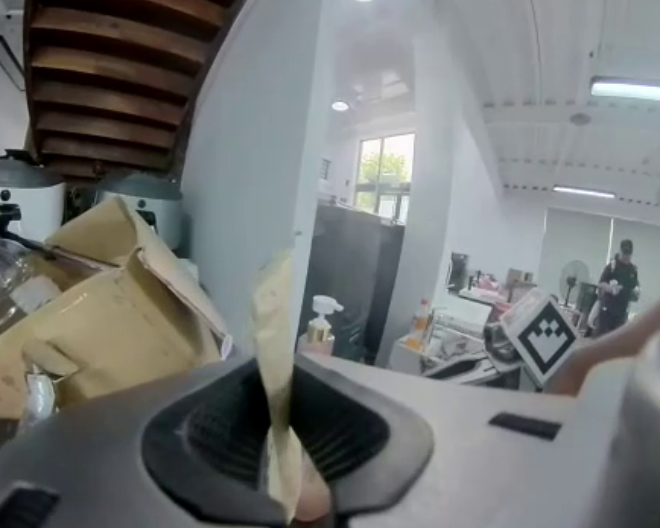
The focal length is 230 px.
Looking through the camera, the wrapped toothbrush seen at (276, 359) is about 0.09 m away.
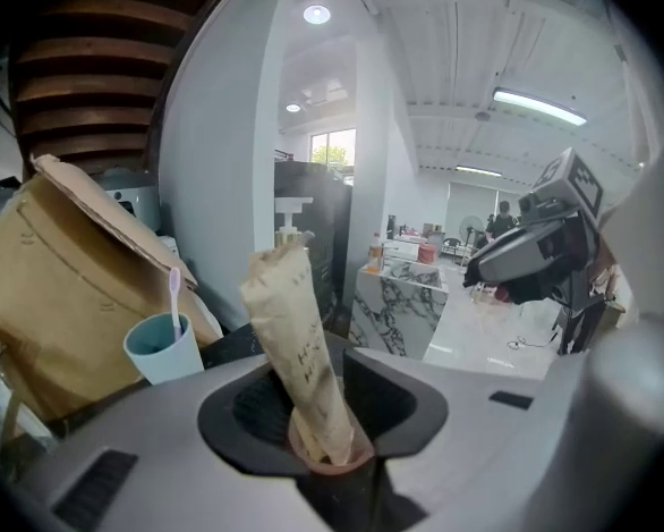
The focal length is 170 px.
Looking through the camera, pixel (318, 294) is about 1.10 m away.
